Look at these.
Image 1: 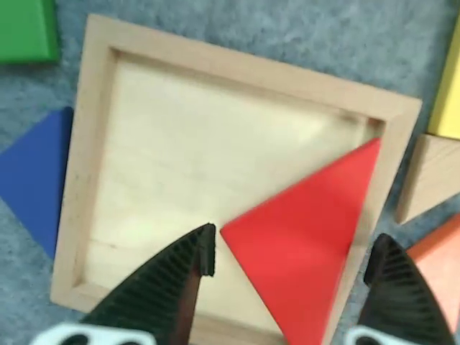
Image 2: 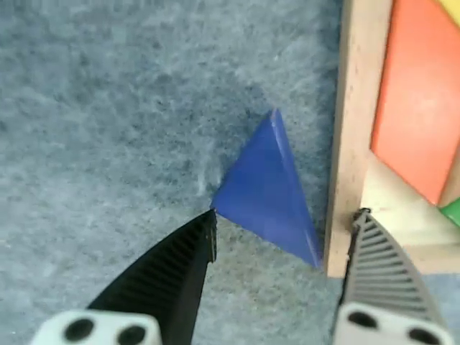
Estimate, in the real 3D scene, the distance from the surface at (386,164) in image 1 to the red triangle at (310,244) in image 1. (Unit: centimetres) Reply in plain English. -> Roughly 3.9 cm in a straight line.
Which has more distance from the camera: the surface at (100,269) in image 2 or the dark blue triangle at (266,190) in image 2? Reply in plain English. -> The surface at (100,269) in image 2 lies farther out.
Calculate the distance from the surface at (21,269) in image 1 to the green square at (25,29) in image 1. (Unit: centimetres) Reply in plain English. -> ~10.4 cm
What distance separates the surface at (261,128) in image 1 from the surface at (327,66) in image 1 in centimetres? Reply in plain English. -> It's about 3.2 cm.
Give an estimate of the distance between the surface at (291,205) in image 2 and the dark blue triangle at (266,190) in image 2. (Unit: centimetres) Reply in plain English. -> Approximately 1.0 cm.
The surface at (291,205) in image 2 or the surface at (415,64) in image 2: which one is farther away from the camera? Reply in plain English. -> the surface at (291,205) in image 2
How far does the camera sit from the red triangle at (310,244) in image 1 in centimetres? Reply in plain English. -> The depth is 12.1 cm.
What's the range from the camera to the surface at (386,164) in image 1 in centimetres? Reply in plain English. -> 11.4 cm, roughly.
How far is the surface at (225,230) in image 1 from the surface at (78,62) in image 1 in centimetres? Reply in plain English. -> Approximately 8.6 cm.
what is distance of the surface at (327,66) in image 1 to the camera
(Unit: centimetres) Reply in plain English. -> I'd estimate 11.7 cm.
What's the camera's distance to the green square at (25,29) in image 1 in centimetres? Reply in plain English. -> Approximately 11.6 cm.
